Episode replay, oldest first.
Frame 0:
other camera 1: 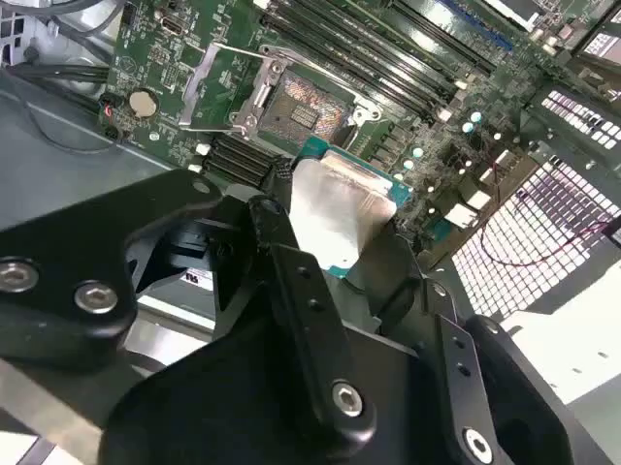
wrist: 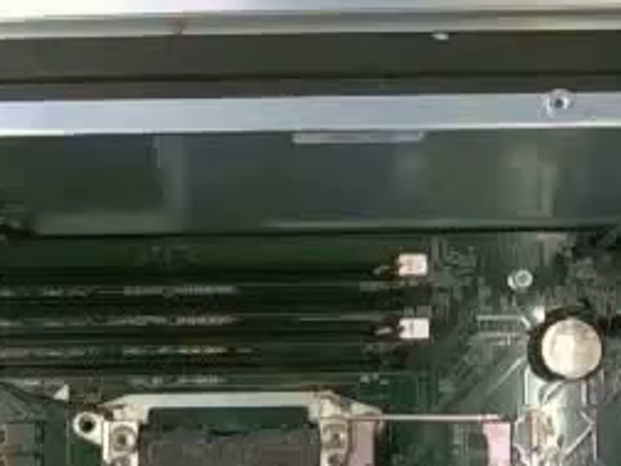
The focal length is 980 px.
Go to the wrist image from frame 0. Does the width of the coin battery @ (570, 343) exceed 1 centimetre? Yes.
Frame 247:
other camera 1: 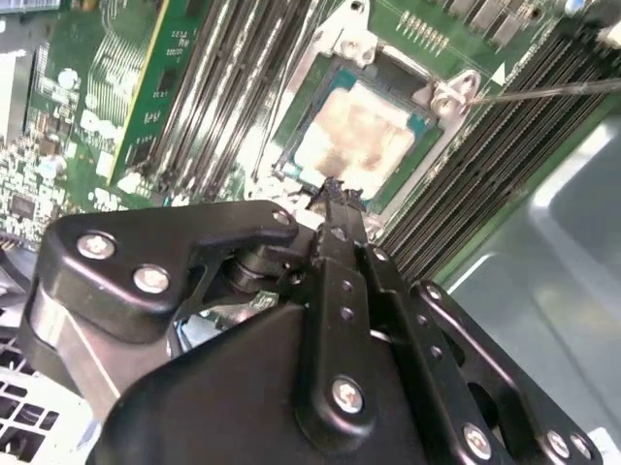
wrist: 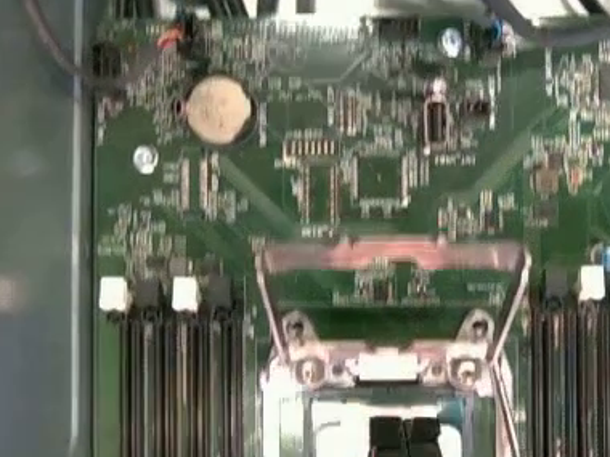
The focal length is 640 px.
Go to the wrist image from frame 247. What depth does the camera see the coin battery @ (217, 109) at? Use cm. Approximately 19.1 centimetres.
